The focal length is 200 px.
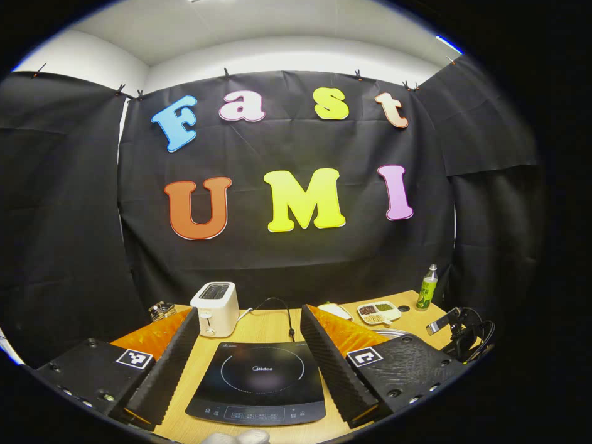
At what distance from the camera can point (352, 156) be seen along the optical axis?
35.81 inches

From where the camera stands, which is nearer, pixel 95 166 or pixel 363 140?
pixel 95 166

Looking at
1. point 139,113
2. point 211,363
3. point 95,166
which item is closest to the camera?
point 211,363

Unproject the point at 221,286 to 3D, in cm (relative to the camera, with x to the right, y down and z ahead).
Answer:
(-26.7, 27.5, 66.9)

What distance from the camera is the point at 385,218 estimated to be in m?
0.909

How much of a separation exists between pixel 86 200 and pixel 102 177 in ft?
0.523

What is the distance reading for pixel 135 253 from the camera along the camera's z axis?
0.732 metres

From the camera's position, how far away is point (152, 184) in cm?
75.8

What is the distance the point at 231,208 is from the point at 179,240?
297mm

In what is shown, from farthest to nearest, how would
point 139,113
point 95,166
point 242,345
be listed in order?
point 139,113 → point 95,166 → point 242,345

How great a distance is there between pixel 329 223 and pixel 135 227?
36.52 inches

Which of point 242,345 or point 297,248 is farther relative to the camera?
point 297,248

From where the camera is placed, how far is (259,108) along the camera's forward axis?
83.7cm

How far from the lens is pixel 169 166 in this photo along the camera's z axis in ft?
2.557

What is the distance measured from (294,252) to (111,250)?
0.855m

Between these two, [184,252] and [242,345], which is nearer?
[242,345]

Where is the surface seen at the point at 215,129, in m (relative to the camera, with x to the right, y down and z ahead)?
(-0.365, -0.512, 0.813)

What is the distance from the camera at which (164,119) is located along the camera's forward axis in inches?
29.68

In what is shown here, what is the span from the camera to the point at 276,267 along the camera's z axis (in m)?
0.850

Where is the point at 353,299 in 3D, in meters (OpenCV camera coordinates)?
(0.302, 0.422, 0.898)

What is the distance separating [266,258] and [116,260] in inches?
28.34

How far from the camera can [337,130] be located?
903 millimetres

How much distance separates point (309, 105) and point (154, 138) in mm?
825
